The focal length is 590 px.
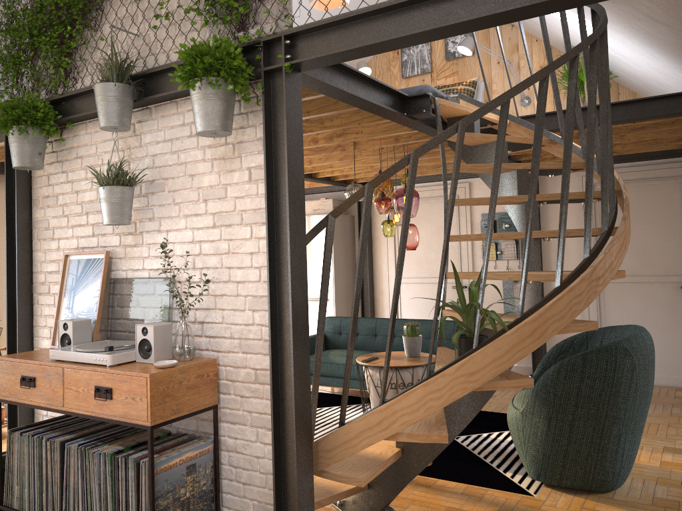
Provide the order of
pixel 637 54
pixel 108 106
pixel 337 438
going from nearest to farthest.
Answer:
pixel 337 438
pixel 108 106
pixel 637 54

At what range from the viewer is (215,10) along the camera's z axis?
2.89 metres

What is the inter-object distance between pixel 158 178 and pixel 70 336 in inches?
39.2

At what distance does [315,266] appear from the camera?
7748mm

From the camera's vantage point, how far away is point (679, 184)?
6.07m

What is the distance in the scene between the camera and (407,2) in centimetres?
241

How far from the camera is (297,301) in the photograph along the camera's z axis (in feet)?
8.91

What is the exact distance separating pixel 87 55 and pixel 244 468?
2619mm

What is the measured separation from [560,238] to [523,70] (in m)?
4.63

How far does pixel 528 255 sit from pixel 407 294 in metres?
5.00

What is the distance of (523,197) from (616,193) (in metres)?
0.52

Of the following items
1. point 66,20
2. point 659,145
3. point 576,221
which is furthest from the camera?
point 576,221

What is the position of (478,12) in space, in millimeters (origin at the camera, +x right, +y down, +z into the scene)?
(535, -850, 2296)

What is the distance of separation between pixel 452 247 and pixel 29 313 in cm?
489

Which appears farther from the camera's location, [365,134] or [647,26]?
[365,134]

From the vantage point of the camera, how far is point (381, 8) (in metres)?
2.47

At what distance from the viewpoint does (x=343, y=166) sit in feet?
20.4

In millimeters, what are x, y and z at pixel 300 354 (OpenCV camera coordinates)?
(-188, 573, 2711)

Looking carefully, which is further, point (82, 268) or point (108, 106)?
point (82, 268)

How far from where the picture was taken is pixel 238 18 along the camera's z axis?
9.20 ft

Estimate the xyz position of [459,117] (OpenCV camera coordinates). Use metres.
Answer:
(0.86, -0.82, 4.26)

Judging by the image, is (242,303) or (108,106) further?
(108,106)

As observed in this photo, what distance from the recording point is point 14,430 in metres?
3.25
